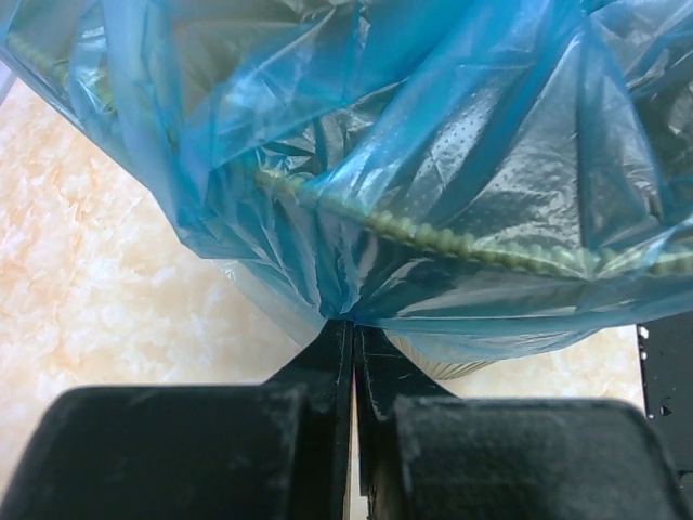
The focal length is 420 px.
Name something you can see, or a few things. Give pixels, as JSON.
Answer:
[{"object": "bag", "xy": [433, 163]}]

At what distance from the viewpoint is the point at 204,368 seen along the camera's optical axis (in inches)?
14.22

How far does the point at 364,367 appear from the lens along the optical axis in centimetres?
9.0

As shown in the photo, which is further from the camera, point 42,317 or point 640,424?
point 42,317

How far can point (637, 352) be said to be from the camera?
0.33 meters

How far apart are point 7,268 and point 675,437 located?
60.8cm

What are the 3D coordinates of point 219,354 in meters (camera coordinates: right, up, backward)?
(-0.115, -0.081, -0.364)

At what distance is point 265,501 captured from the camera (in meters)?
0.03

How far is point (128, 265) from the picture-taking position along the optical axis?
40.9cm

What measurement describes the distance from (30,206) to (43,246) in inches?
2.29

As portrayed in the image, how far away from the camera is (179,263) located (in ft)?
1.32

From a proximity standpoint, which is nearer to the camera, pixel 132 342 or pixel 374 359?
pixel 374 359

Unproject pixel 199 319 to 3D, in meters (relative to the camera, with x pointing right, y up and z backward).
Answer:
(-0.137, -0.052, -0.380)

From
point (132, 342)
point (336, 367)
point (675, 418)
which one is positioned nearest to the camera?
point (336, 367)

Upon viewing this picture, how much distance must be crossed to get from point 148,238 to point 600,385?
42.1cm

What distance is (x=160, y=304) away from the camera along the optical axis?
1.278ft

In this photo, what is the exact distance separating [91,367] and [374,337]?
14.31 inches

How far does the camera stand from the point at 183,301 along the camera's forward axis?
15.27 inches
